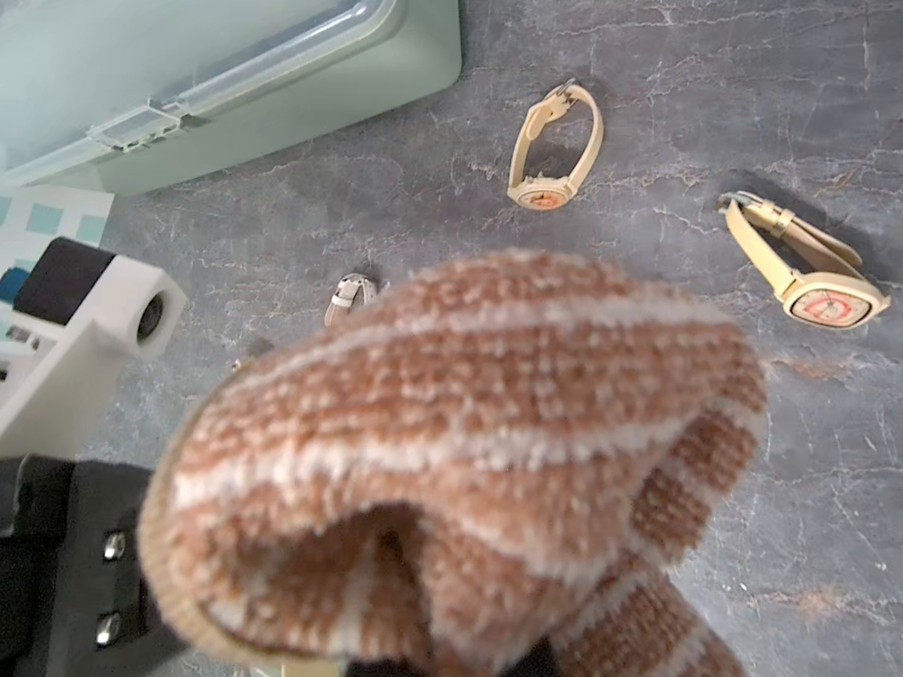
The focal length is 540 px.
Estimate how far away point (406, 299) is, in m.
0.07
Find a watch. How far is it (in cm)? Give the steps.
Pixel: (827, 298)
Edge pixels: (766, 279), (829, 235)
Span in pixels = sqrt((829 - 766)^2 + (279 - 235)^2) = 77 px
True span ≈ 3.6 cm
Depth = focal length * true span / span in pixels = 540 * 3.6 / 77 = 25.2 cm
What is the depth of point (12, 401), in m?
0.18
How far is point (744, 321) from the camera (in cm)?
28.3
